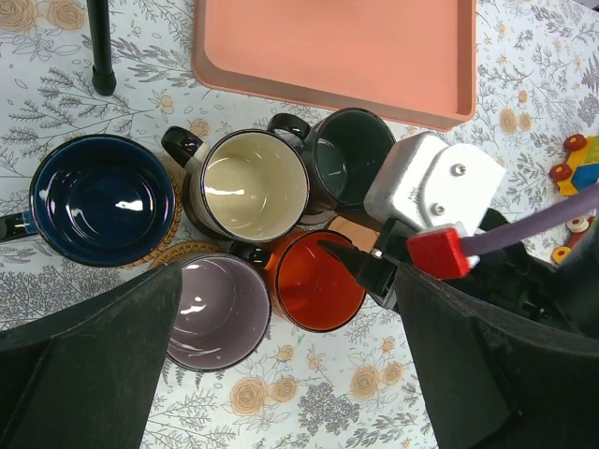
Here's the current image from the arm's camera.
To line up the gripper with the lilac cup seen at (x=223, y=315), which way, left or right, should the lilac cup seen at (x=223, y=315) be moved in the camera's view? right
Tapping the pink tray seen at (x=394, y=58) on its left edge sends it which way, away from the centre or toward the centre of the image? away from the centre
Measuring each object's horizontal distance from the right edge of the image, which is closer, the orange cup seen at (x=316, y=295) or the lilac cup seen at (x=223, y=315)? the orange cup
